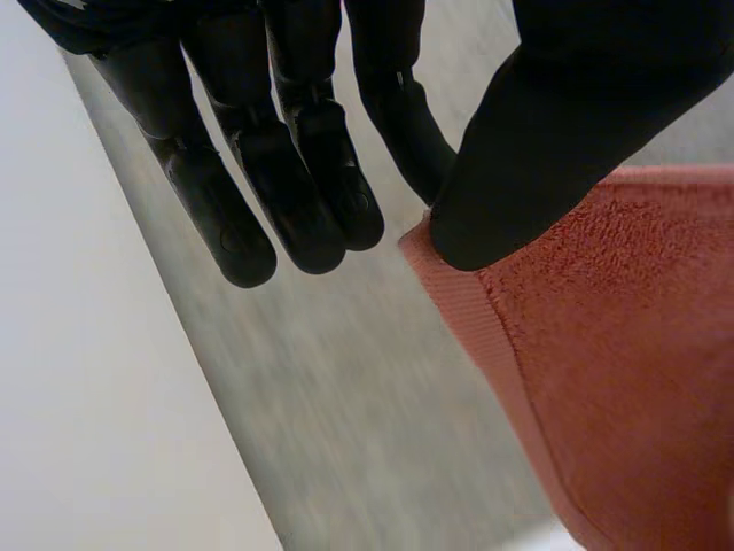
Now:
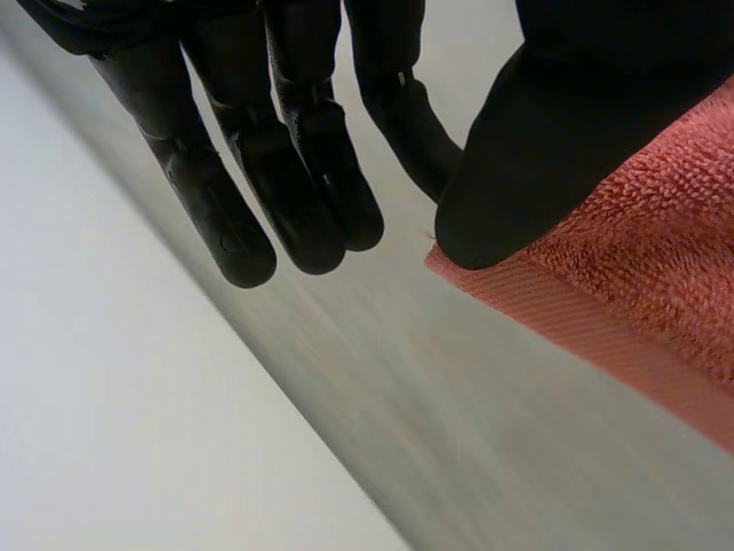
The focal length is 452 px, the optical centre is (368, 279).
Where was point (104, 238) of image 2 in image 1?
[36, 89]
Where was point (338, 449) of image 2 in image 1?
[201, 355]
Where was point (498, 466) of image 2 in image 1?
[339, 409]
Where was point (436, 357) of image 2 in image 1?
[315, 297]
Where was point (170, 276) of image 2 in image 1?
[93, 149]
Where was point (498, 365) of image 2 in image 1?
[367, 319]
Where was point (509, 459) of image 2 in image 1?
[351, 406]
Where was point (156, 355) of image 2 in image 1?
[48, 209]
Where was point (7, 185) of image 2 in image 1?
out of view
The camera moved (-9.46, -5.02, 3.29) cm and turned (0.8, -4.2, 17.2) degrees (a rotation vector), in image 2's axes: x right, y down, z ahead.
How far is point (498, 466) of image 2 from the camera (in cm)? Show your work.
In image 1: (339, 409)
Lens distortion: small
Without the rotation = (339, 409) rotated by (-0.8, 4.2, -17.2) degrees = (412, 414)
Parallax in x = 412 - 498 = -86 px
Pixels from centre = 412 - 368 = 44 px
Depth = (focal length · move right - pixels from centre · move ahead) / parallax = (452 · (-9.46) - 44 · 3.29) / (-86) = (-4275.92 - 144.76) / (-86) = -4420.68 / (-86) = 51.4 cm
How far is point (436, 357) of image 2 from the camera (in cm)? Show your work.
In image 1: (315, 297)
Lens distortion: small
Without the rotation = (315, 297) rotated by (-0.8, 4.2, -17.2) degrees = (356, 313)
Parallax in x = 356 - 436 = -80 px
Pixels from centre = 356 - 368 = -12 px
Depth = (focal length · move right - pixels from centre · move ahead) / parallax = (452 · (-9.46) - (-12) · 3.29) / (-80) = (-4275.92 - (-39.48)) / (-80) = -4236.44 / (-80) = 53.0 cm
